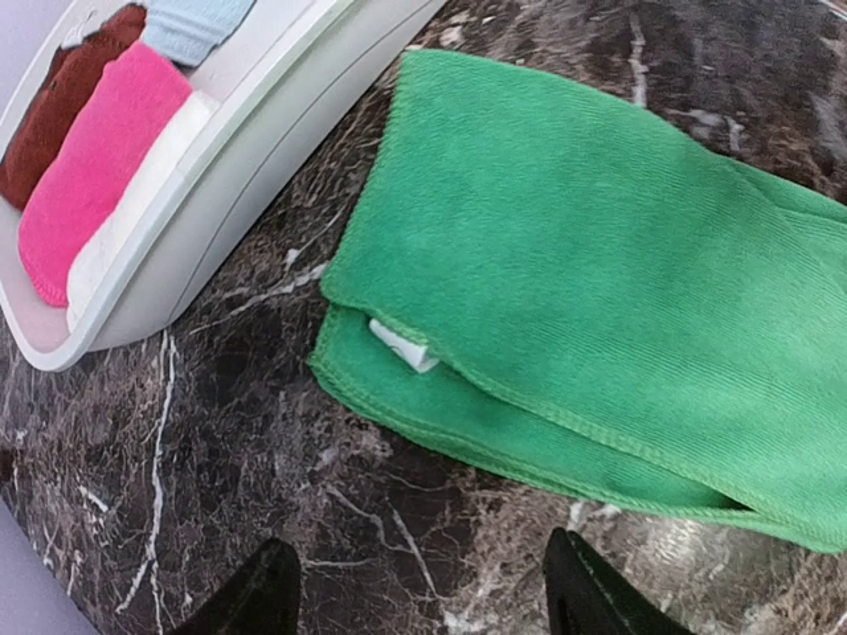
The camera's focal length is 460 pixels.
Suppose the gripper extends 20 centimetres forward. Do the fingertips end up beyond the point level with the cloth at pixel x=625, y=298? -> Yep
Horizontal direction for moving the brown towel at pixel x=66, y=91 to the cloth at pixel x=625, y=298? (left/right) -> Right
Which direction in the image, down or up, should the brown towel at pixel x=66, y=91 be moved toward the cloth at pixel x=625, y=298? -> Down
